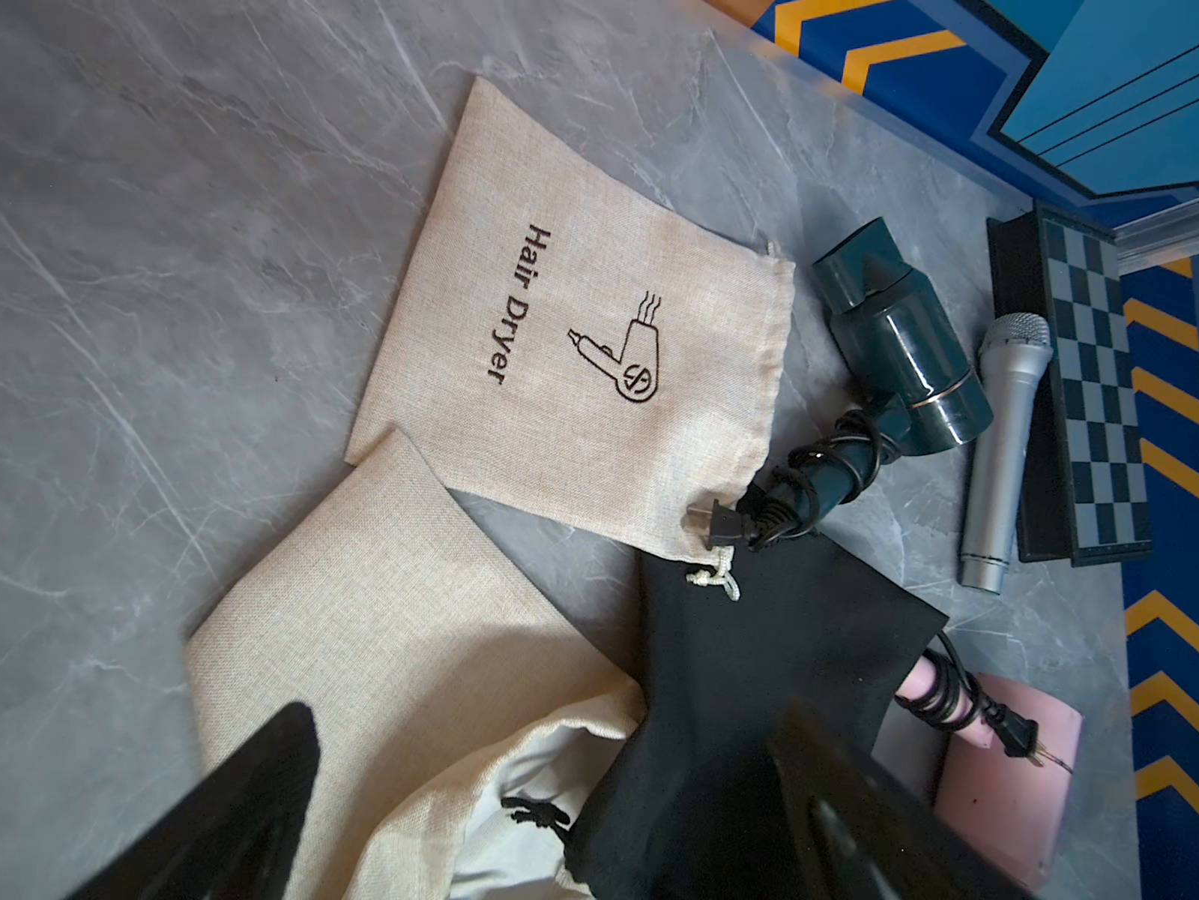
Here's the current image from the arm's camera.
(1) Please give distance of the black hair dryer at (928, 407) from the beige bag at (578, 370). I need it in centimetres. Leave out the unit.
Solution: 25.7
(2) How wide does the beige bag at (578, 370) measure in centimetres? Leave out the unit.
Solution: 23.8
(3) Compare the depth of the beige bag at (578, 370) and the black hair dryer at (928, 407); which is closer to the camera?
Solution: beige bag
